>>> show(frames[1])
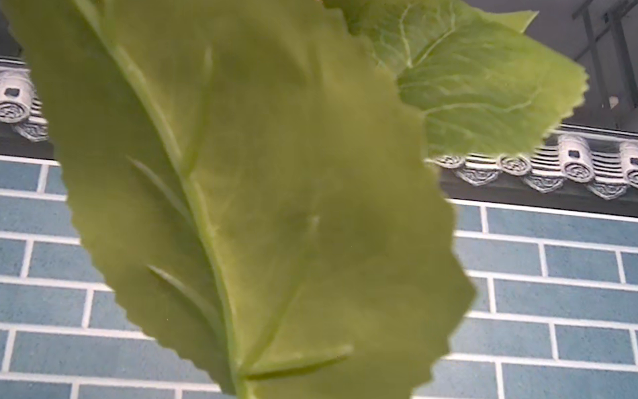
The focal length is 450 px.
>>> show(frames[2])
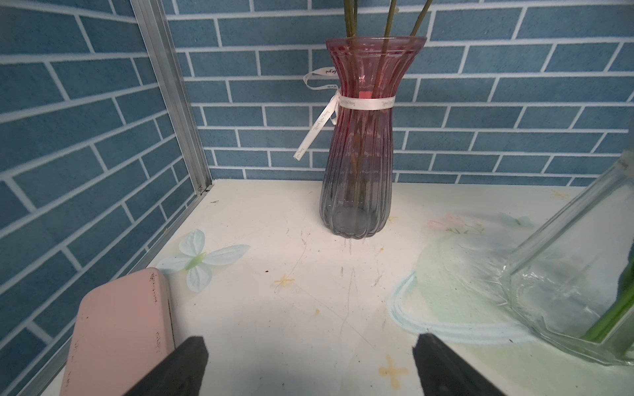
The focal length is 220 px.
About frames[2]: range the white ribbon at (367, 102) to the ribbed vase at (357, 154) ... 0.053 m
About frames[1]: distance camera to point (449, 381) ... 0.442 m
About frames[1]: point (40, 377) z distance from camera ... 0.360 m
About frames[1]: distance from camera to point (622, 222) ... 0.560 m
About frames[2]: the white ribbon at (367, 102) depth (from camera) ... 0.233 m
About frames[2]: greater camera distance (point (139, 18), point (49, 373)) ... point (139, 18)
